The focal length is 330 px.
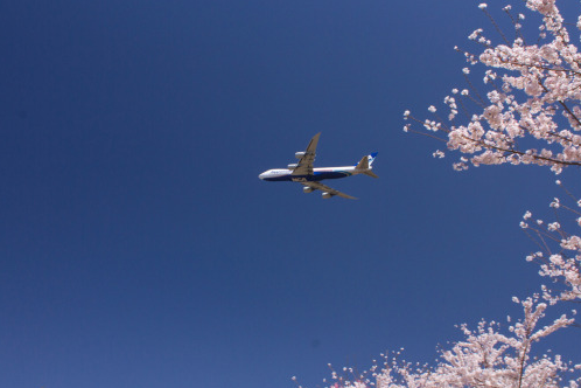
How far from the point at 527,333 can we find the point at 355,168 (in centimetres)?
1872

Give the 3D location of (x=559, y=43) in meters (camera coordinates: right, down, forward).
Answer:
(3.92, -2.16, 4.79)

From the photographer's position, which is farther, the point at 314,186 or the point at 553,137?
the point at 314,186

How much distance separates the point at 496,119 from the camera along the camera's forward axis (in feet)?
16.4

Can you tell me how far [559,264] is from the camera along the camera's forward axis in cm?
623

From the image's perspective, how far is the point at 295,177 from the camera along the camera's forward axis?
26.0m

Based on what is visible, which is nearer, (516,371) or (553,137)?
(553,137)

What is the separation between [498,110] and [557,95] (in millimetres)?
772

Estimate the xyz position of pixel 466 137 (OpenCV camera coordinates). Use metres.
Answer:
(2.73, -0.86, 5.09)

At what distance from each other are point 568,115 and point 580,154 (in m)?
0.70

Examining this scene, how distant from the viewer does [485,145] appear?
4974 mm

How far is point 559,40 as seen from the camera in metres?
4.78

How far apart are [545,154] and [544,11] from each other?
7.09 ft

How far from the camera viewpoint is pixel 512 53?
5.02m

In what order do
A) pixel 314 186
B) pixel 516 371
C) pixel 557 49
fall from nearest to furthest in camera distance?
pixel 557 49 → pixel 516 371 → pixel 314 186

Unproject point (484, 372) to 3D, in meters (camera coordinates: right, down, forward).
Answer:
(4.60, 4.21, 7.43)

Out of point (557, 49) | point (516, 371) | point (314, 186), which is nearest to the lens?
point (557, 49)

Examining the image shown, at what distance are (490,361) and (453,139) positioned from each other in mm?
8426

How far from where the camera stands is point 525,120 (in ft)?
17.7

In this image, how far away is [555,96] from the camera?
15.4 feet

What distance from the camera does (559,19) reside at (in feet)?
16.2

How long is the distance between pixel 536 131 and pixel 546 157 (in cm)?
69
